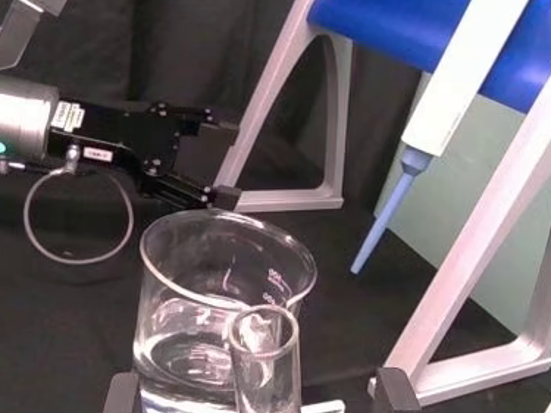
The spot at pixel <357, 338> is less than 20 cm from camera, true?
A) Yes B) No
=> B) No
From the camera, how far is the spot at pixel <260, 94>?
A) 57 cm B) 29 cm C) 15 cm
=> A) 57 cm
hey which is further back, the spot at pixel <215, 102> or the spot at pixel <457, 272>
A) the spot at pixel <457, 272> B) the spot at pixel <215, 102>
=> B) the spot at pixel <215, 102>
Is the separation between the spot at pixel <506, 332> and the camera under 80 cm?
A) No B) Yes
=> B) Yes
Distance of the spot at pixel <49, 37> from the lens?
A) 79 cm B) 27 cm C) 16 cm D) 46 cm
=> A) 79 cm
What's the camera's distance to the spot at pixel <360, 131>?
A) 386 cm B) 102 cm C) 198 cm D) 52 cm
=> B) 102 cm
